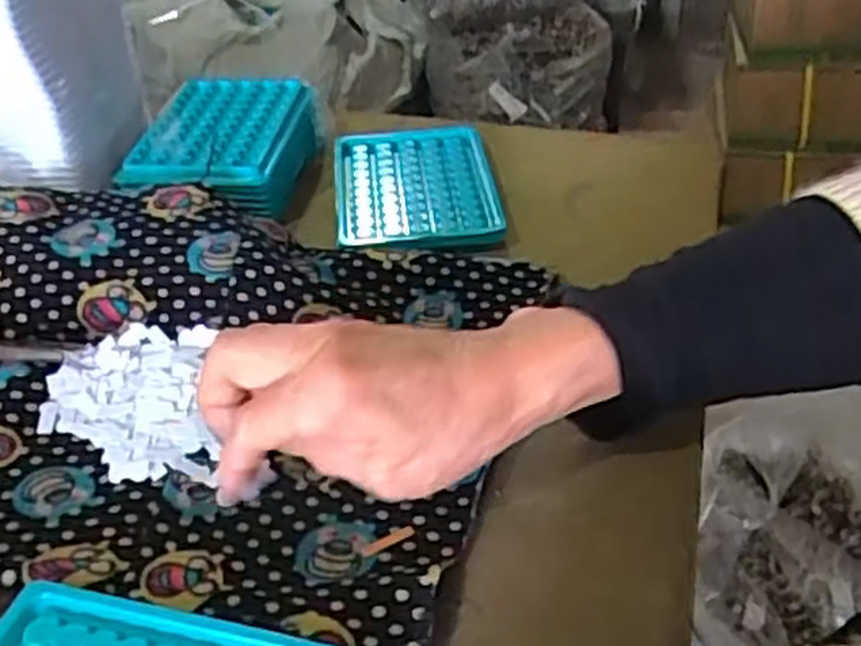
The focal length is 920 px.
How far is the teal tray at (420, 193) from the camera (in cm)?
57.7
